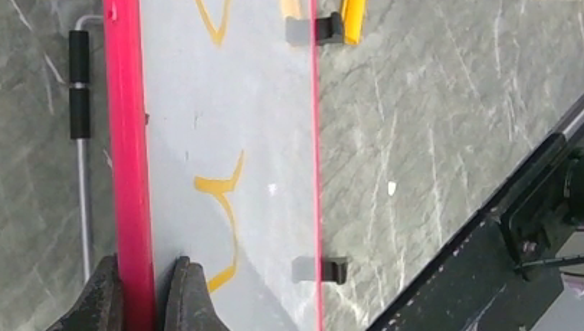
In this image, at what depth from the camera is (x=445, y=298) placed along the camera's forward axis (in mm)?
507

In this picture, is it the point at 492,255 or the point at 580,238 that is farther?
the point at 580,238

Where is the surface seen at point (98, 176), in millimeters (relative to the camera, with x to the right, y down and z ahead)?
(-103, 6, 321)

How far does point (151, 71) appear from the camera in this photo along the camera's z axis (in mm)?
128

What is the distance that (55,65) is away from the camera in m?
0.304

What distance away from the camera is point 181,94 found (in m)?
0.149

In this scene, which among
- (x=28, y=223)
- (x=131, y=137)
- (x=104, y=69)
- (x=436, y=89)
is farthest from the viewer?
(x=436, y=89)

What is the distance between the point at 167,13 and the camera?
0.140 metres

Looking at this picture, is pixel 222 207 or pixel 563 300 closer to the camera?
pixel 222 207

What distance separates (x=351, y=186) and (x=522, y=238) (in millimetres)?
197

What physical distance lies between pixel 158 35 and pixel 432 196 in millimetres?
390

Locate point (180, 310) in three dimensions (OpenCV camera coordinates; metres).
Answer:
(-0.019, 0.025, 0.104)

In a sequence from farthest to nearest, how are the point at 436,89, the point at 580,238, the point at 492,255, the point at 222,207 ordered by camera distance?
the point at 580,238 → the point at 492,255 → the point at 436,89 → the point at 222,207

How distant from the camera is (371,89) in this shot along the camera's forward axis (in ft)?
1.478

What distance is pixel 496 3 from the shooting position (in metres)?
0.539

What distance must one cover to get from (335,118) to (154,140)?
1.011 feet

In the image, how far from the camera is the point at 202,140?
16.4 centimetres

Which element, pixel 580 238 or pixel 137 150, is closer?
pixel 137 150

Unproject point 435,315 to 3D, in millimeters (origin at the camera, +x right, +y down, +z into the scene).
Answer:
(108, 117, 499)

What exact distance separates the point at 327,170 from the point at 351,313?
0.104m

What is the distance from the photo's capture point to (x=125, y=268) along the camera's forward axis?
0.120 meters

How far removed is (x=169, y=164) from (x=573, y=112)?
1.830 ft

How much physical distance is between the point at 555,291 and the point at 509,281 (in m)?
0.074
